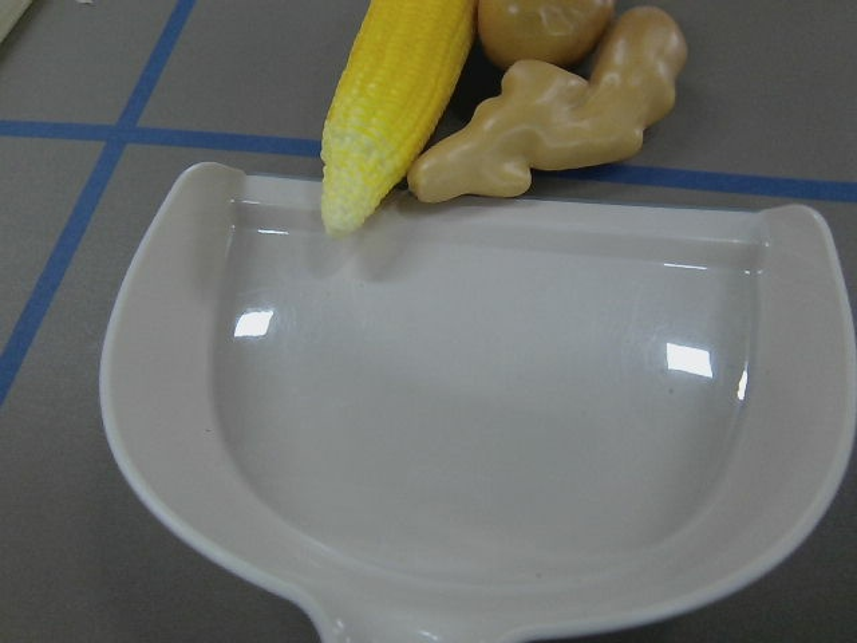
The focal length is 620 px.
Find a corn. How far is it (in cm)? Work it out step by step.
Position in the image: (411, 43)
Edges: (336, 89), (432, 129)
Size in the image = √((432 - 336)² + (129 - 89)²) = 104 px
Real size ≈ 4.1 cm
Distance = focal length · real size / size in the image = 620 · 4.1 / 104 = 24.4 cm
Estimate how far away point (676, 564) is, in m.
0.18
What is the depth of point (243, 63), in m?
0.31
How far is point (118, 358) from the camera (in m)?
0.19
